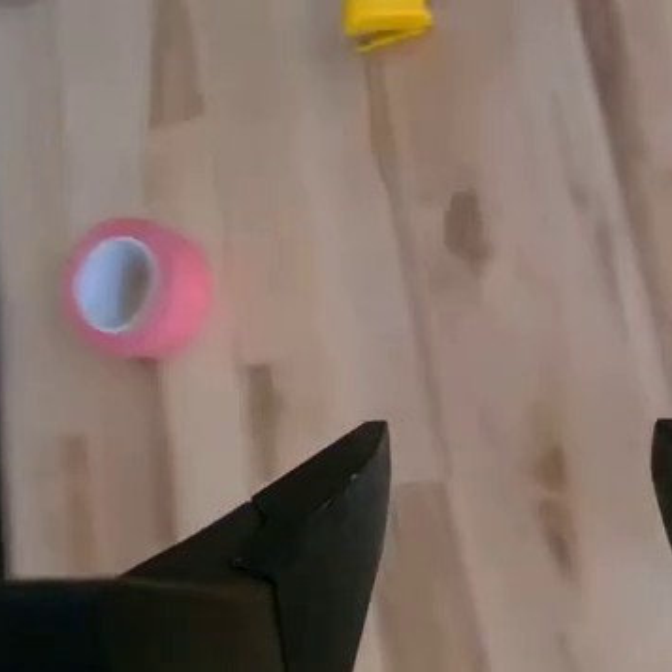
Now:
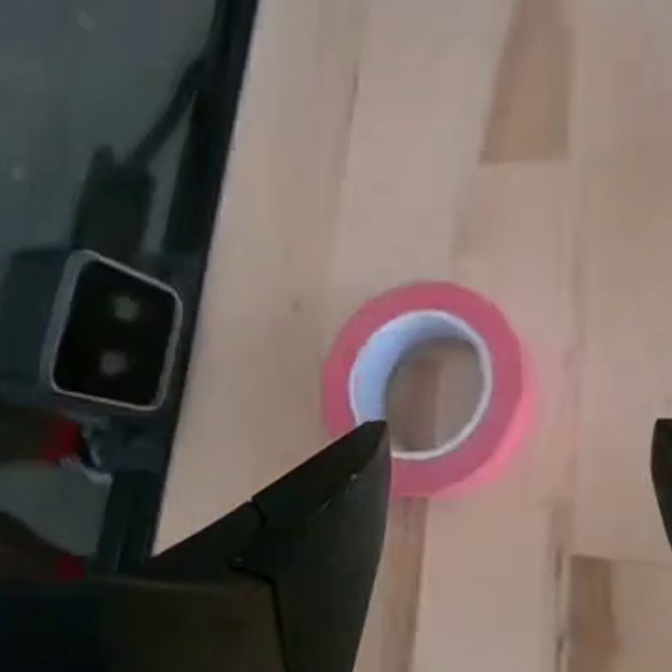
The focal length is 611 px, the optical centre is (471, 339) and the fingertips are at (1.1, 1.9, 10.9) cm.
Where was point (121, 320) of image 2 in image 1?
out of view
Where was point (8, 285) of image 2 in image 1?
out of view
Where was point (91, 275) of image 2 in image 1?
out of view
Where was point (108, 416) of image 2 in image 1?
out of view
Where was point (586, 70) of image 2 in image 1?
[206, 45]
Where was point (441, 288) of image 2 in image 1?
[129, 222]
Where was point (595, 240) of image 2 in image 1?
[230, 165]
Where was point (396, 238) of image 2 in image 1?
[110, 195]
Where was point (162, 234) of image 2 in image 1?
out of view
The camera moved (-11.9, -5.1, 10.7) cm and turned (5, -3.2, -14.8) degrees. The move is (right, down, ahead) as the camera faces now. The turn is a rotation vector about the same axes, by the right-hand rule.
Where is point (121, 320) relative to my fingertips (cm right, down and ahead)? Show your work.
Same point in image 1: out of view, so can't triangulate
Depth: about 19.2 cm
Right of the camera = (x - centre x) * depth / focal length = (121 - 471) * 19.2 / 611 = -11.0 cm
Down from the camera = (y - centre y) * depth / focal length = (320 - 339) * 19.2 / 611 = -0.6 cm
Offset = (right, down, depth) - fingertips = (-11.0, -0.6, 19.2) - (1.1, 1.9, 10.9) = (-12.1, -2.5, 8.3) cm
Would closing now pinch that exact spot? no
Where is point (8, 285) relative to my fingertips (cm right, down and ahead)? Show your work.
Same point in image 1: out of view, so can't triangulate
Depth: about 17.7 cm
Right of the camera: about -13.6 cm
Down from the camera: about -1.6 cm
Offset = (right, down, depth) - fingertips = (-13.6, -1.6, 17.7) - (1.1, 1.9, 10.9) = (-14.7, -3.5, 6.8) cm
Would closing now pinch that exact spot? no
